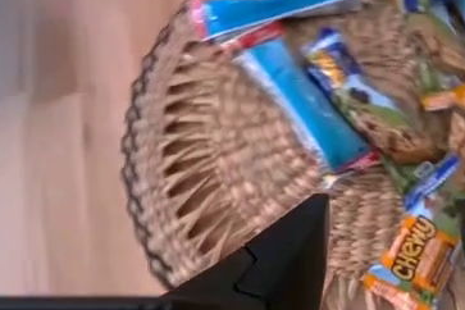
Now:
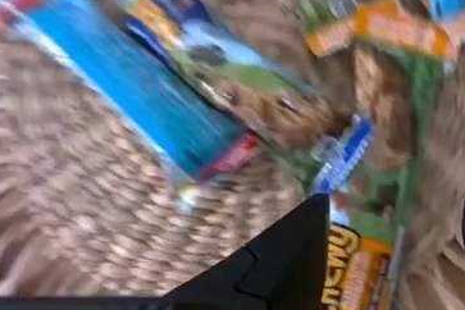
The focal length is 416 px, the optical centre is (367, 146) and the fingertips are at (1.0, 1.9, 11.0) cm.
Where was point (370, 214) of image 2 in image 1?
[446, 216]
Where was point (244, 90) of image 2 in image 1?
[379, 121]
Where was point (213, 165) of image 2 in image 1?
[348, 165]
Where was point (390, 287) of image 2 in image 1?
[449, 268]
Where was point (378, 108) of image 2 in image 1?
[463, 151]
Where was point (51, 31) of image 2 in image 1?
[259, 63]
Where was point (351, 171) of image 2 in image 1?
[439, 186]
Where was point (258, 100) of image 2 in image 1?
[387, 129]
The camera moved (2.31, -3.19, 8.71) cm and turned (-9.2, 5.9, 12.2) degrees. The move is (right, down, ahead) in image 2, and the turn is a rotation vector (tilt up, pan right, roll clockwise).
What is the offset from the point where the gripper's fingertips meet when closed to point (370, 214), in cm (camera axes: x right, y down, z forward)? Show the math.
Same point in image 1: (446, 216)
Lens distortion: small
Without the rotation = (446, 216) rotated by (9.2, -5.9, -12.2) degrees = (408, 135)
Shift in y = 135 - 214 = -79 px
Pixels from centre = 135 - 146 = -11 px
Depth = (focal length * move down - pixels from centre * move ahead) / shift = (416 * (-3.19) - (-11) * 8.71) / (-79) = (-1327.04 - (-95.81)) / (-79) = -1231.23 / (-79) = 15.6 cm
Right of the camera = (x - centre x) * depth / focal length = (370 - 367) * 15.6 / 416 = 0.1 cm
Down from the camera = (y - centre y) * depth / focal length = (214 - 146) * 15.6 / 416 = 2.5 cm
Offset = (right, down, depth) - fingertips = (0.1, 2.5, 15.6) - (1.0, 1.9, 11.0) = (-0.9, 0.6, 4.6) cm
Between the fingers? no
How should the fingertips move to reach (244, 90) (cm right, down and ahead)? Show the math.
Same point in image 1: (379, 121)
Lens distortion: small
Without the rotation = (379, 121) rotated by (9.2, -5.9, -12.2) degrees = (323, 56)
Shift in x = 323 - 244 = 79 px
Pixels from centre = 323 - 367 = -44 px
Depth = (focal length * move right - pixels from centre * move ahead) / shift = (416 * 2.31 - (-44) * 8.71) / 79 = (960.96 - (-383.24)) / 79 = 1344.2 / 79 = 17.0 cm
Right of the camera = (x - centre x) * depth / focal length = (244 - 367) * 17.0 / 416 = -5.0 cm
Down from the camera = (y - centre y) * depth / focal length = (90 - 146) * 17.0 / 416 = -2.3 cm
Offset = (right, down, depth) - fingertips = (-5.0, -2.3, 17.0) - (1.0, 1.9, 11.0) = (-6.0, -4.2, 6.0) cm
Between the fingers? no
